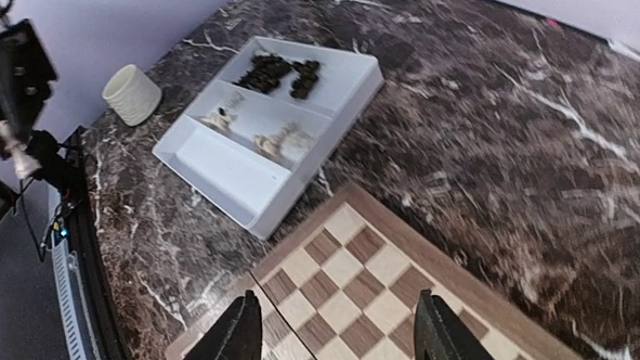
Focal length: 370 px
forward distance from fingertips along the approach axis to the white divided tray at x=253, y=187 (centimetres) = 31.6
TCP lateral offset to the white divided tray (centimetres) = left 10.6
